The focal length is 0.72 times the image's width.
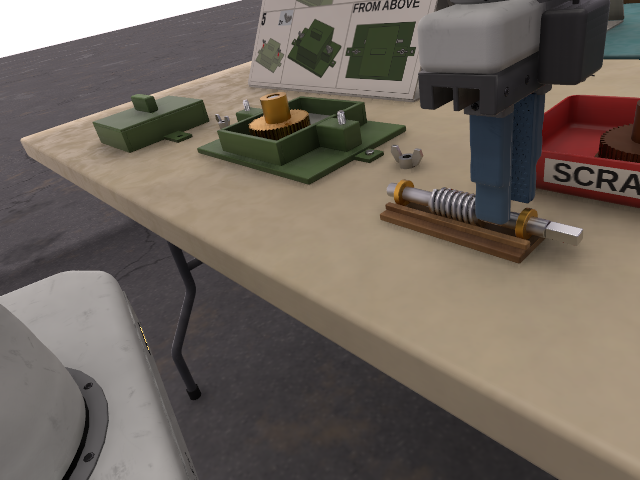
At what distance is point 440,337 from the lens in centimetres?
26.1

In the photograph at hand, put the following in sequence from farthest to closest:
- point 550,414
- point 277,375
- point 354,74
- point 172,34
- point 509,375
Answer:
1. point 172,34
2. point 277,375
3. point 354,74
4. point 509,375
5. point 550,414

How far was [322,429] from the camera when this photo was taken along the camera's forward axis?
1.092 meters

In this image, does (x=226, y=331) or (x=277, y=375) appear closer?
(x=277, y=375)

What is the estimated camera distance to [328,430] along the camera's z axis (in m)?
1.087

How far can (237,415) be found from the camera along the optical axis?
46.17 inches

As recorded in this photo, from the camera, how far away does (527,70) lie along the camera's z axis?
9.40 inches

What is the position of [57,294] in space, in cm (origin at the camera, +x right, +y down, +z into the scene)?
(-23.5, 4.9, 41.5)

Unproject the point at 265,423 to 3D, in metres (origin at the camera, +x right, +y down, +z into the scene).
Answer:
(-0.133, 0.449, 1.136)

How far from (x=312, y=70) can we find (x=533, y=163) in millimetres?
568

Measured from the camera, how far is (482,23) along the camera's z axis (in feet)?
0.700

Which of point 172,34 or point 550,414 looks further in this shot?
point 172,34

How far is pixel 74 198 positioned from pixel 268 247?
2785 mm

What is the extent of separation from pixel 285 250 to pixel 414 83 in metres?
0.385

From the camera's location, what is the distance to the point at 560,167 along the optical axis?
1.165ft

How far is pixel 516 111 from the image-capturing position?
11.49 inches

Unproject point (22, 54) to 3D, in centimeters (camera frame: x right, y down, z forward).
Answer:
(-1077.1, -671.6, 1681.3)

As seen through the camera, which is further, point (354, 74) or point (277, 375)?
point (277, 375)

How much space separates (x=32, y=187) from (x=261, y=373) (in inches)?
103.49

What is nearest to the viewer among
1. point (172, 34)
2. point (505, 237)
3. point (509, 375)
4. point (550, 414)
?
point (550, 414)

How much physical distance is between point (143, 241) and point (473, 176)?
2026 mm

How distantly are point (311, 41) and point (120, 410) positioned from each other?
690 mm

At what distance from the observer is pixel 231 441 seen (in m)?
1.110
